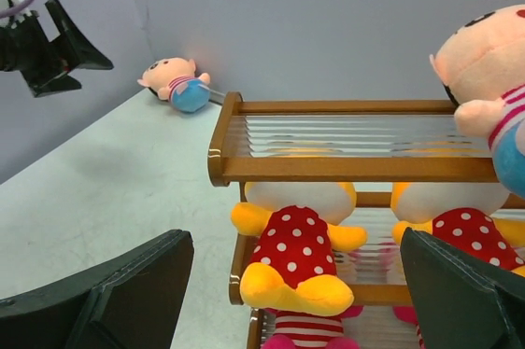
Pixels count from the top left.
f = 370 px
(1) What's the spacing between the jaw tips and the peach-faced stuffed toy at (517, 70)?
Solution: 21 centimeters.
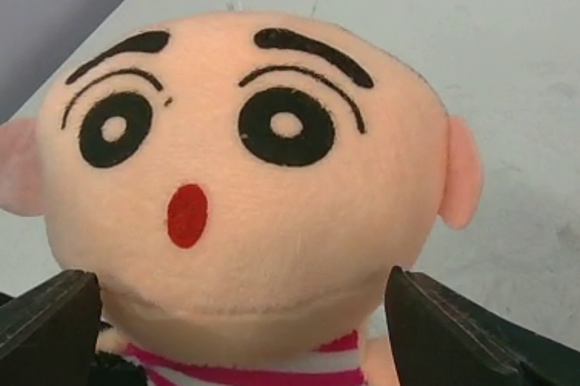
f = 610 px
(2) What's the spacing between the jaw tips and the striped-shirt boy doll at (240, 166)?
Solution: 3 centimeters.
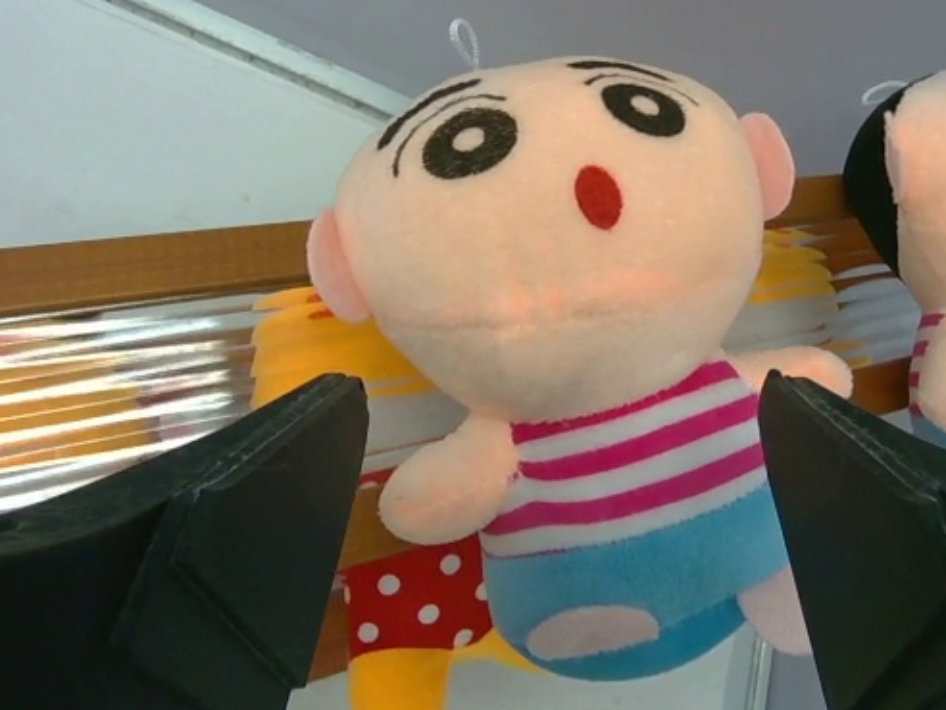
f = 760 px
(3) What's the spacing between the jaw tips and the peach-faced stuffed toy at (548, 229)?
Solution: 4 centimeters.
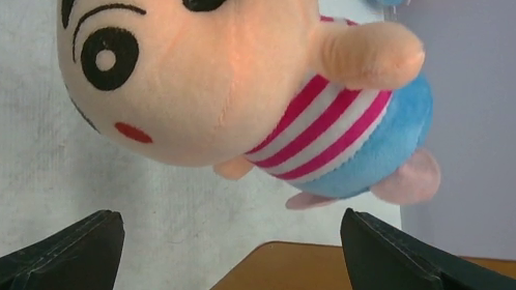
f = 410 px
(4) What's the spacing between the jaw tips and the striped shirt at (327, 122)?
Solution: 5 centimeters.
